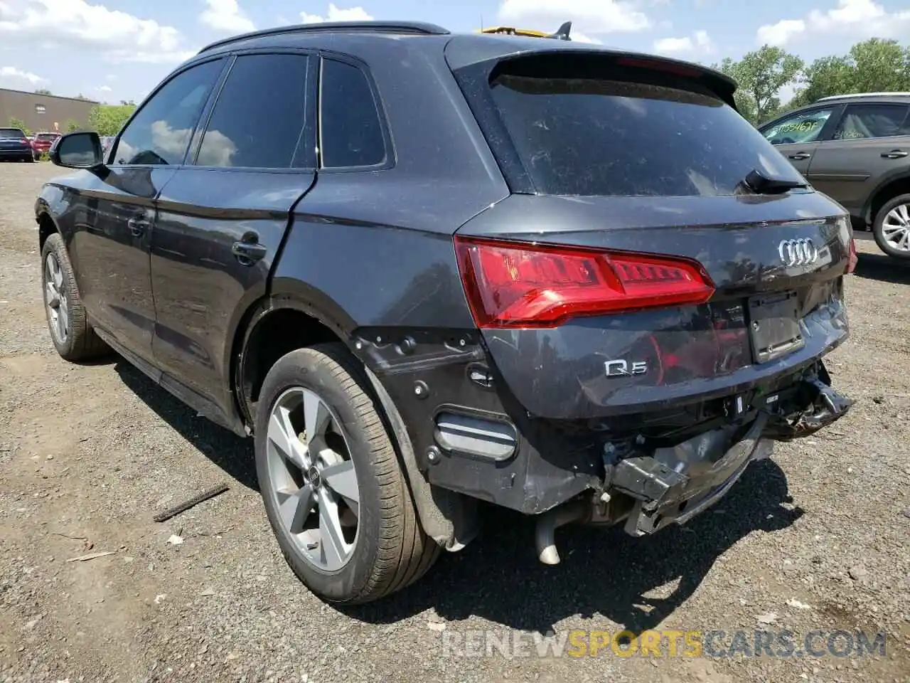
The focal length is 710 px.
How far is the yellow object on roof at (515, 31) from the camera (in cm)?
280.7
